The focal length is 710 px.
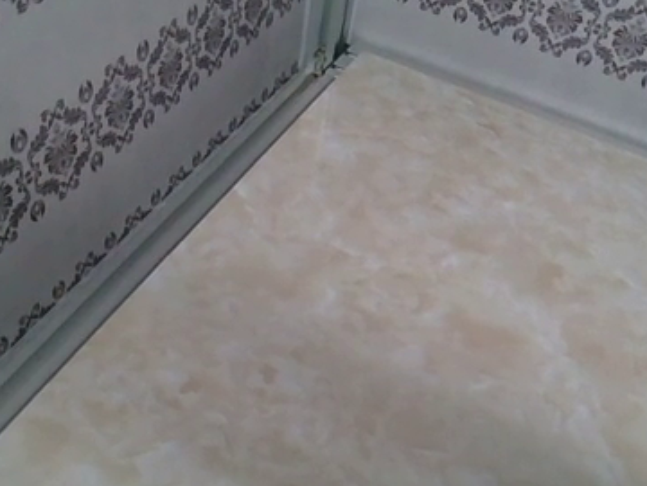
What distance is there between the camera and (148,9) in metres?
0.477

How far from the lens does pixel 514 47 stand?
68.0 cm

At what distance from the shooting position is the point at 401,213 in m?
0.550

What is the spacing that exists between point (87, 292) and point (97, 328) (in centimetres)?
5.3

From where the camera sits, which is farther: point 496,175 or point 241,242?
point 496,175

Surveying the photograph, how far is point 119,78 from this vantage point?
0.477 metres

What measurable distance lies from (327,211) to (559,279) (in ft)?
0.581

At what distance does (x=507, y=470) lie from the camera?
406 millimetres

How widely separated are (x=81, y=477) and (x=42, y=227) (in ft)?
0.561

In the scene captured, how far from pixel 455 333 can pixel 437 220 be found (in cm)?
10.8

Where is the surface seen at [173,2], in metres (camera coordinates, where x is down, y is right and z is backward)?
(-0.166, -0.104, -0.502)

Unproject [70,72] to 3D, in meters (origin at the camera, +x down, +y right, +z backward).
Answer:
(-0.102, -0.152, -0.429)

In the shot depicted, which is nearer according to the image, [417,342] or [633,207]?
[417,342]

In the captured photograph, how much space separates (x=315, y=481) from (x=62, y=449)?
143mm

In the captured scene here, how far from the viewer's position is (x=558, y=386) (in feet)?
1.486

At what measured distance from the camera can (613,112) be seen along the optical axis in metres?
0.672

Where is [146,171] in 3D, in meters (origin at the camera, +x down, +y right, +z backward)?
(-0.055, -0.138, -0.554)

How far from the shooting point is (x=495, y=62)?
697 mm

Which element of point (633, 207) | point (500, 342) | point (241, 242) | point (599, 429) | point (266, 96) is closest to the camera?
point (599, 429)

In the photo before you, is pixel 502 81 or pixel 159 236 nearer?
pixel 159 236

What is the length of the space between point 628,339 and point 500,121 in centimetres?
24.2

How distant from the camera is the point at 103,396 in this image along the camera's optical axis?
0.408m

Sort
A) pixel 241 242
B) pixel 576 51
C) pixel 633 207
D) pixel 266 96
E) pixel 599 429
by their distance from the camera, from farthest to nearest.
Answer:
pixel 266 96 → pixel 576 51 → pixel 633 207 → pixel 241 242 → pixel 599 429
